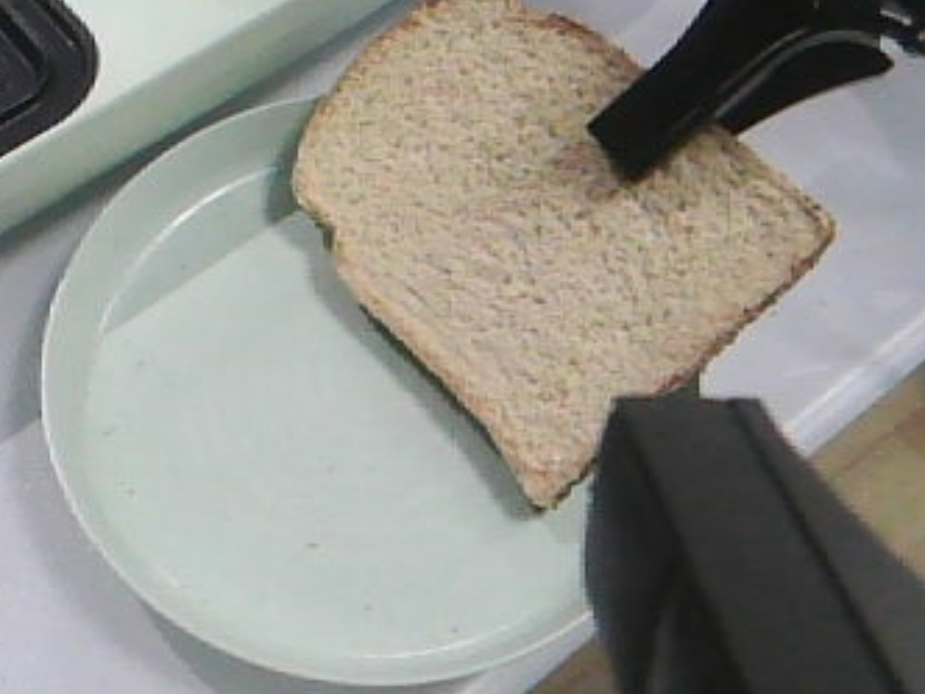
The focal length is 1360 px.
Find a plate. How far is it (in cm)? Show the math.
Position in the image: (266, 466)
Endpoints: (114, 199), (449, 675)
Apparent span = √((449 − 114)² + (675 − 199)²) = 582 px
Physical span ≈ 16.6 cm
Distance from the camera = focal length × physical span ÷ apparent span = 1360 × 16.6 ÷ 582 = 38.8 cm
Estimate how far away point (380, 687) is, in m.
0.34
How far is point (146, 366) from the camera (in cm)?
39.9
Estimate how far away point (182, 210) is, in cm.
42.7
